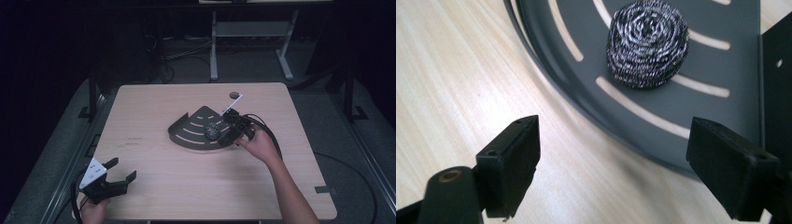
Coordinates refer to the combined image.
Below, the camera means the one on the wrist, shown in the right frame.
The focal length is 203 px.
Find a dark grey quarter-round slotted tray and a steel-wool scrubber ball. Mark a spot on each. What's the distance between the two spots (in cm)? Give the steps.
Dark grey quarter-round slotted tray: at (723, 112), depth ≈ 15.8 cm
Steel-wool scrubber ball: at (647, 43), depth ≈ 13.3 cm
Difference in the image plane ≈ 8.0 cm
Depth difference = 15.8 - 13.3 = 2.5 cm
Total distance = sqrt(difference in the image plane^2 + depth difference^2) = sqrt(8.0^2 + 2.5^2) = 8.4 cm
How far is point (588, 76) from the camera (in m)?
0.17
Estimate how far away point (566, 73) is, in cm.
17.5
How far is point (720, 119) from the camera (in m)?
0.16
